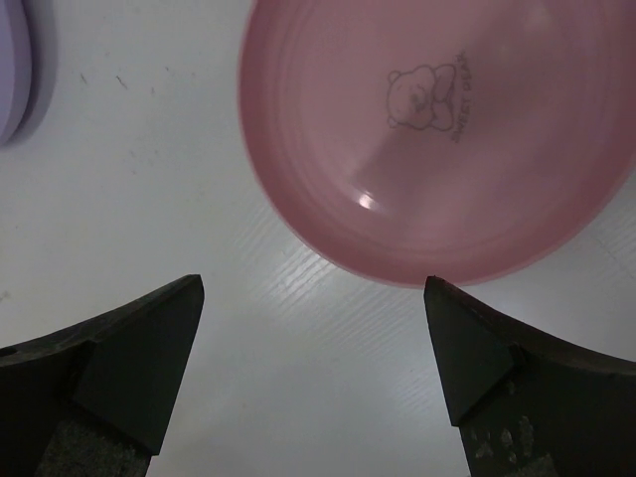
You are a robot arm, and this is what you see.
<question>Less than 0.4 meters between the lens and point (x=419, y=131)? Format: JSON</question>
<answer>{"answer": true}</answer>
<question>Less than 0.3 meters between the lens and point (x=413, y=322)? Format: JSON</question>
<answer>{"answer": true}</answer>
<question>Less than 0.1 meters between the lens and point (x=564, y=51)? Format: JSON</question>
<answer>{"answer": false}</answer>
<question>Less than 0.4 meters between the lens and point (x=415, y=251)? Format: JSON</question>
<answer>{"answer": true}</answer>
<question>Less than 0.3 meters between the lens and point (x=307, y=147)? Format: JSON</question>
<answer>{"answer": true}</answer>
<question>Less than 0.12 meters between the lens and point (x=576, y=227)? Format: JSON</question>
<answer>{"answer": false}</answer>
